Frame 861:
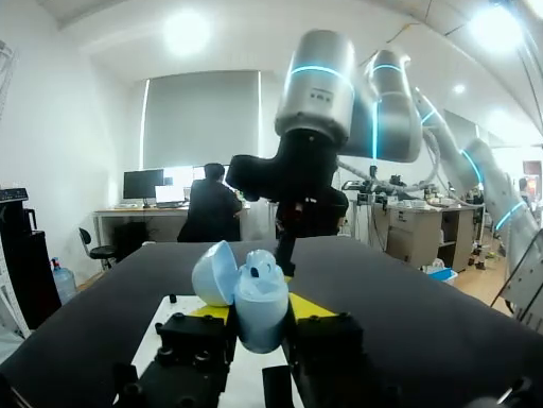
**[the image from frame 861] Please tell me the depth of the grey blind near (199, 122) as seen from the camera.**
Approximately 2.55 meters

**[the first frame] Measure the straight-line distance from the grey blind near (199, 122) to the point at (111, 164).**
Approximately 1.21 meters

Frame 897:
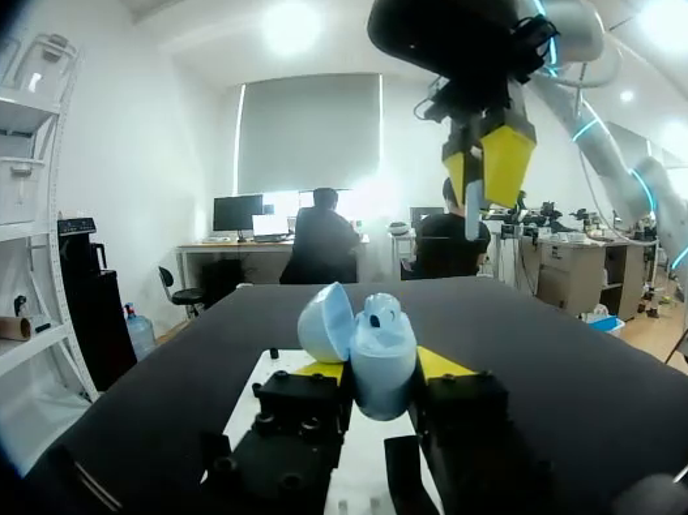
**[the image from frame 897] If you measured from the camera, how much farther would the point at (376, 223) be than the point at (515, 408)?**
Approximately 2.47 meters

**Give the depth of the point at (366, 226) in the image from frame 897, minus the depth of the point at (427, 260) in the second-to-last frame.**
1.21 meters

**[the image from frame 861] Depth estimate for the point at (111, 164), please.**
Approximately 2.13 meters

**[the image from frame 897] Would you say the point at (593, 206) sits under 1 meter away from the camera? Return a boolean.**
False

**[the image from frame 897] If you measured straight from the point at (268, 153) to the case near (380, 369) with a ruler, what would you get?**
Approximately 2.88 meters

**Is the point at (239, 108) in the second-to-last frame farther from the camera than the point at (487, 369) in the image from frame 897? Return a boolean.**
True

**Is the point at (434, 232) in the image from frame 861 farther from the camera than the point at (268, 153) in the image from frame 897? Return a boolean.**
False

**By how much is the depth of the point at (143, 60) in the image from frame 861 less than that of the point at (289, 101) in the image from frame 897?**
0.66 meters

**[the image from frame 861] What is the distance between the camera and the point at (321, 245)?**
Approximately 0.63 meters

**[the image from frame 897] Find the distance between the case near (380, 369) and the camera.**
Approximately 0.09 meters

